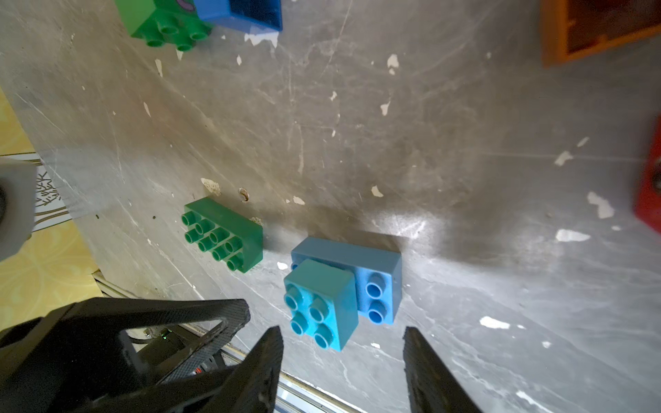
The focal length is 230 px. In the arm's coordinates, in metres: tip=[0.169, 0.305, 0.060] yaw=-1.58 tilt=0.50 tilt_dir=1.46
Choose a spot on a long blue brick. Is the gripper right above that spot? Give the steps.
Long blue brick: at (375, 265)
Spot straight below the gripper: (368, 289)
Error right in the image ≈ 0.001 m
Error up in the image ≈ 0.010 m
Image right, in the arm's axes = (cos(yaw), sin(yaw)) = (cos(-1.58), sin(-1.58)) = (-0.009, -1.000)
Image up, in the arm's axes = (-sin(yaw), cos(yaw)) = (1.000, -0.009)
Move = error right · image right + error up · image up = 0.001 · (-0.009, -1.000) + 0.010 · (1.000, -0.009) = (0.010, -0.001) m
New position = tip + move = (0.169, 0.305) + (0.010, -0.001) = (0.179, 0.304) m
Length of the move = √(0.010² + (-0.001)²) = 0.010 m
Lined up (within 0.02 m)? 0.010 < 0.02, so yes
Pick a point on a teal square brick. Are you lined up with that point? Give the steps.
Teal square brick: at (320, 287)
Spot straight below the gripper: (368, 289)
Error right in the image ≈ -0.018 m
Error up in the image ≈ 0.007 m
Image right, in the arm's axes = (cos(yaw), sin(yaw)) = (cos(-1.58), sin(-1.58)) = (-0.009, -1.000)
Image up, in the arm's axes = (-sin(yaw), cos(yaw)) = (1.000, -0.009)
Move = error right · image right + error up · image up = -0.018 · (-0.009, -1.000) + 0.007 · (1.000, -0.009) = (0.007, 0.018) m
New position = tip + move = (0.169, 0.305) + (0.007, 0.018) = (0.176, 0.323) m
Length of the move = √(0.007² + 0.018²) = 0.019 m
Lined up (within 0.02 m)? 0.019 < 0.02, so yes
